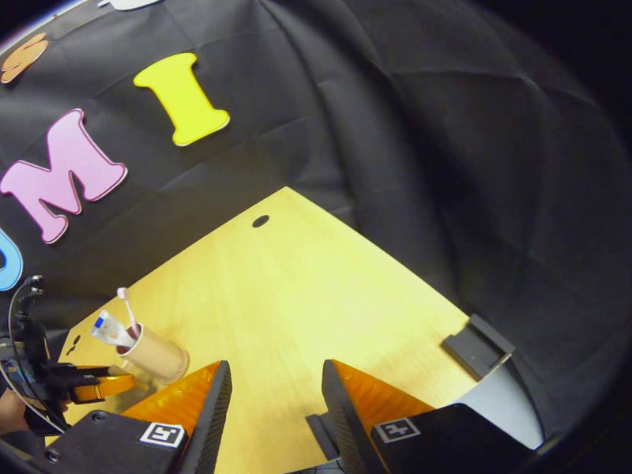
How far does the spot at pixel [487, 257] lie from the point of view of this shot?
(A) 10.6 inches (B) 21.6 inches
B
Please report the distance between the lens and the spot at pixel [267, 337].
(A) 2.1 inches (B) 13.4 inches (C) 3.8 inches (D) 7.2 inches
B
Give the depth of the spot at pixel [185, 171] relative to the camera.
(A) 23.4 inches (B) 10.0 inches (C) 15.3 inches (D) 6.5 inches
A
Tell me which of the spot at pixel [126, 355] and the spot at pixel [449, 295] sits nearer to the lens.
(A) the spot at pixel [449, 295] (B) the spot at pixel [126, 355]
B
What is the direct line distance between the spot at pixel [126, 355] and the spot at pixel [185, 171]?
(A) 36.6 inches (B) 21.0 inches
B
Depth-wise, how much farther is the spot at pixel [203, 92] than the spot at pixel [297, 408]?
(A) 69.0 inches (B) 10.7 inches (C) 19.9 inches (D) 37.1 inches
B
